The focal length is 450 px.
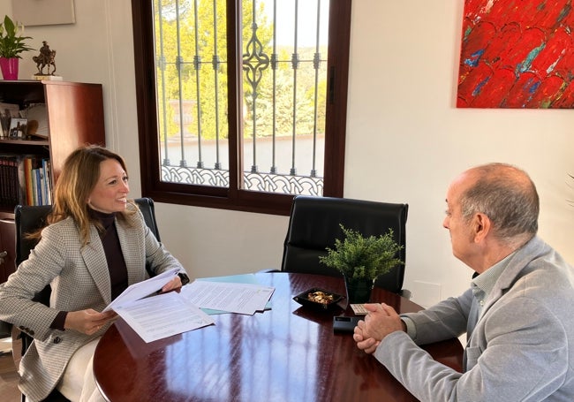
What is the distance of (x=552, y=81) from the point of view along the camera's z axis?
6.89 feet

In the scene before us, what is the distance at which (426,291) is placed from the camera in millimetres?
2484

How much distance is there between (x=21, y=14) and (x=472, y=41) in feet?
9.42

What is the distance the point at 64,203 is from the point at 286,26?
1.59 metres

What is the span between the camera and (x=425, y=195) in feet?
7.91

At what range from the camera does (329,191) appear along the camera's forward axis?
2600 millimetres

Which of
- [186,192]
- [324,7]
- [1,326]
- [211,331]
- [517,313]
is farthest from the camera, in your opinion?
[186,192]

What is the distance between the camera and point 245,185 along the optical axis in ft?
9.40

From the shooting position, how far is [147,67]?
9.40ft

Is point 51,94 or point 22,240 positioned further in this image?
point 51,94

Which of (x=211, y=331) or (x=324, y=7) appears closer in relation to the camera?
(x=211, y=331)

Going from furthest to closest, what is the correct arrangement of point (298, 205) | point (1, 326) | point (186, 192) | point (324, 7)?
point (186, 192) > point (324, 7) > point (298, 205) > point (1, 326)

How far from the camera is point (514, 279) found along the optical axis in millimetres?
947

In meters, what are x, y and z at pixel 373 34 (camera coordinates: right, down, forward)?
(0.45, -0.87, 2.34)

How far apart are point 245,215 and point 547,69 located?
179 cm

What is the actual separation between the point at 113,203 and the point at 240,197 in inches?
48.0

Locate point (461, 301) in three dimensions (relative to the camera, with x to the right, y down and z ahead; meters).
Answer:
(0.52, 0.30, 1.34)

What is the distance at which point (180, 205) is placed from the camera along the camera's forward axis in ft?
9.72

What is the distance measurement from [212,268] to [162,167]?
0.76 metres

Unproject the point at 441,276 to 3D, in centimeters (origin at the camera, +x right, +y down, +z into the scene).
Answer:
(85, 41, 245)

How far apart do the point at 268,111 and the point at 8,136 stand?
5.55 feet

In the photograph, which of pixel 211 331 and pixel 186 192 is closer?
pixel 211 331

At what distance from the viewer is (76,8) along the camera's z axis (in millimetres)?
2891
